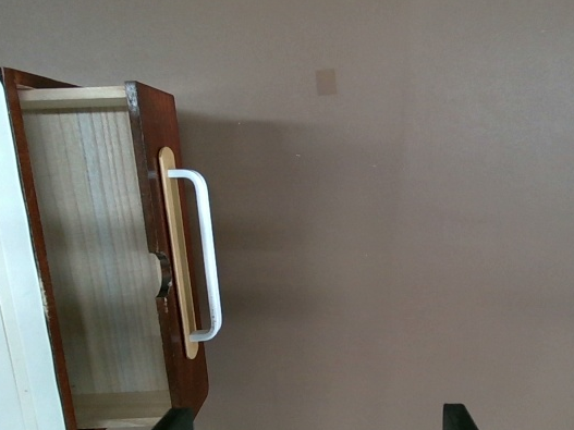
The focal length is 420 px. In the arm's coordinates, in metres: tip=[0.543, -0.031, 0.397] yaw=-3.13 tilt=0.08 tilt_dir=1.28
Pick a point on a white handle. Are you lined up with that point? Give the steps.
White handle: at (174, 173)
Where the gripper would land: (341, 224)
Error right in the picture ≈ -0.148 m
Error up in the picture ≈ 0.074 m
Picture right, in the arm's axes = (cos(yaw), sin(yaw)) = (cos(-3.13), sin(-3.13)) = (-1.000, -0.012)
Picture up, in the arm's axes = (-sin(yaw), cos(yaw)) = (0.012, -1.000)
Move = error right * picture right + error up * picture up = -0.148 * (-1.000, -0.012) + 0.074 * (0.012, -1.000) = (0.149, -0.072) m
Target = tip + move = (0.543, -0.031) + (0.149, -0.072) = (0.692, -0.103) m
Distance to move = sqrt(0.149^2 + (-0.072)^2) = 0.165 m
Lined up (within 0.02 m)? 0.165 >= 0.02, so no
